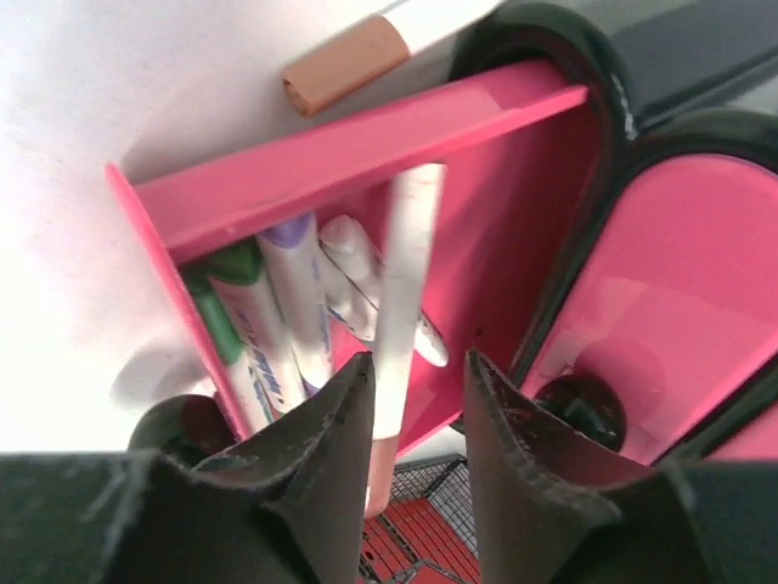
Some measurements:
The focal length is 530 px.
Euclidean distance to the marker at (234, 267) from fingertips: 5.9 cm.
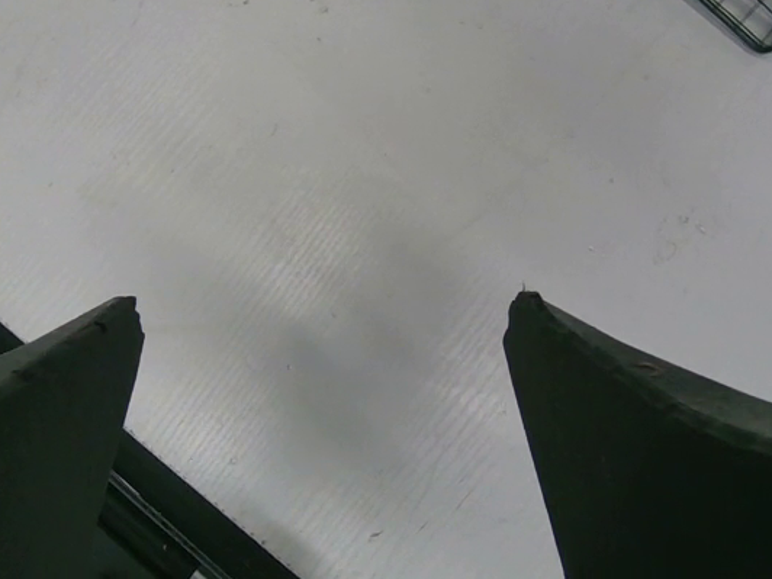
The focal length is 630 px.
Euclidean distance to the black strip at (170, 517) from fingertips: 22.2 cm.
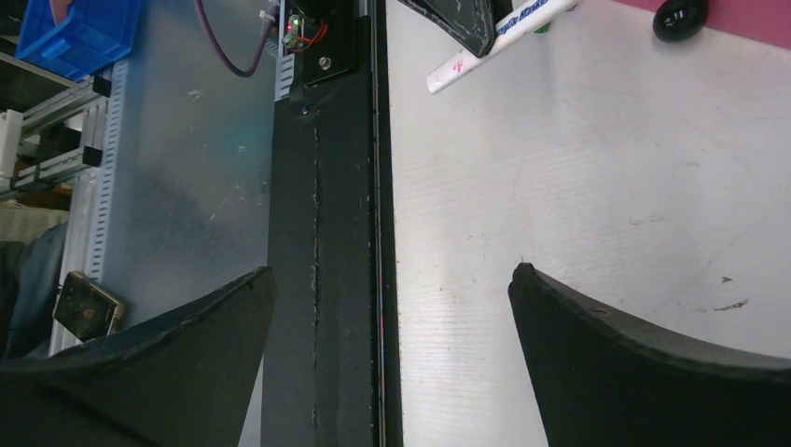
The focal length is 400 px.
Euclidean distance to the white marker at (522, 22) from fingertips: 12.5 cm.
